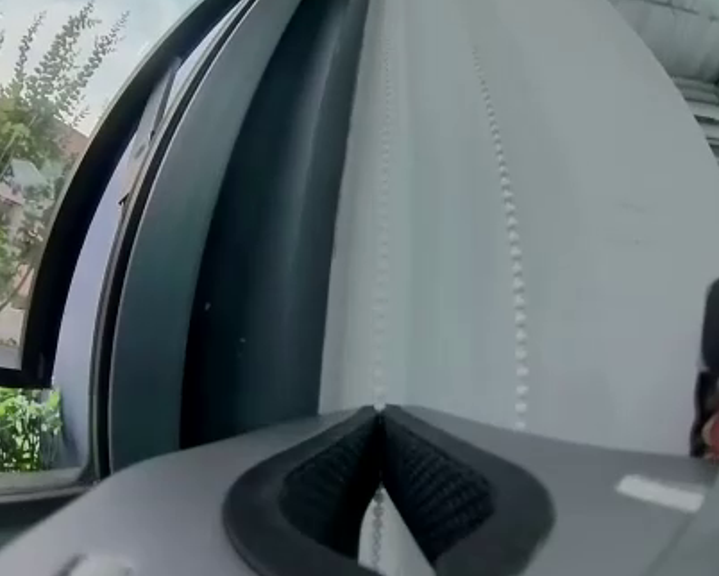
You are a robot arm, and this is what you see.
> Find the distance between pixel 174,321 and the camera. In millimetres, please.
100 mm.
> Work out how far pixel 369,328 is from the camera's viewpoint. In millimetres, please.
130 mm.
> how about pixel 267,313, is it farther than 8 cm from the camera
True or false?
True.
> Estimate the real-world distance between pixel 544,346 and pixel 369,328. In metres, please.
0.088 m.
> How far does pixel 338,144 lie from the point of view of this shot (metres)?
0.152 m.
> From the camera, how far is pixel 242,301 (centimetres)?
11.6 cm.
